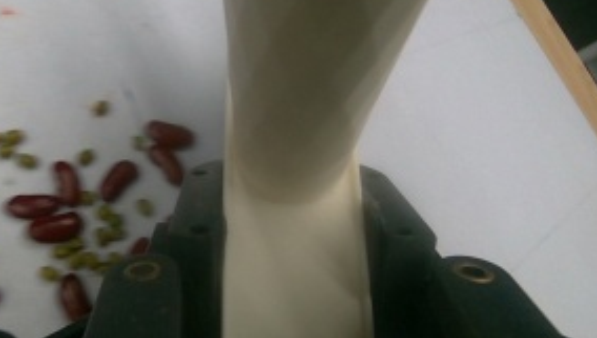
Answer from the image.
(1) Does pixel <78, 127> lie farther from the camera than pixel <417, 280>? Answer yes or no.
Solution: Yes
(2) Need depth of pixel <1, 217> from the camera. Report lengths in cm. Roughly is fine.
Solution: Roughly 12 cm from the viewpoint.
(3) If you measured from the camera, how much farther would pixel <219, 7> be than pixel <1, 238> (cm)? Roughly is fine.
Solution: Pixel <219, 7> is farther by 8 cm.
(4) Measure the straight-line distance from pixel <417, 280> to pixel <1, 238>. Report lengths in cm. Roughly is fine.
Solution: 11 cm
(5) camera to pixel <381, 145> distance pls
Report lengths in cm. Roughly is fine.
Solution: Roughly 21 cm.
